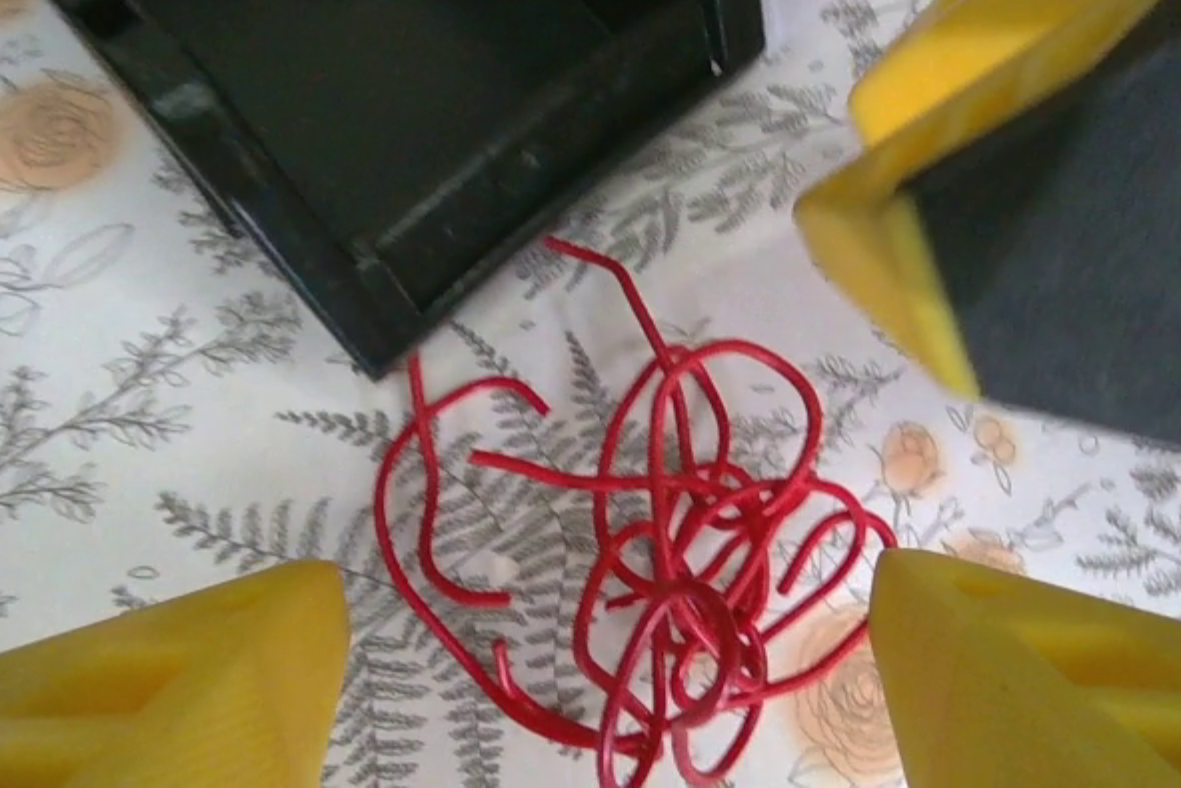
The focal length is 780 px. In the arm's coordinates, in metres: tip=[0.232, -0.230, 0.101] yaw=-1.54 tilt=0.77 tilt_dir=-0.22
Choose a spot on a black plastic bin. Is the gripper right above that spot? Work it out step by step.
Black plastic bin: at (412, 33)
Going straight down, the gripper lands at: (515, 570)
Gap right in the image: about -0.029 m
Gap up in the image: about 0.131 m
Image right, in the arm's axes = (cos(yaw), sin(yaw)) = (cos(-1.54), sin(-1.54)) = (0.031, -1.000)
Image up, in the arm's axes = (-sin(yaw), cos(yaw)) = (1.000, 0.031)
Move = gap right * image right + gap up * image up = -0.029 * (0.031, -1.000) + 0.131 * (1.000, 0.031) = (0.130, 0.033) m
Target = tip + move = (0.232, -0.230) + (0.130, 0.033) = (0.362, -0.197) m
Distance to move = sqrt(0.130^2 + 0.033^2) = 0.134 m
Lined up (within 0.02 m)? 0.134 >= 0.02, so no
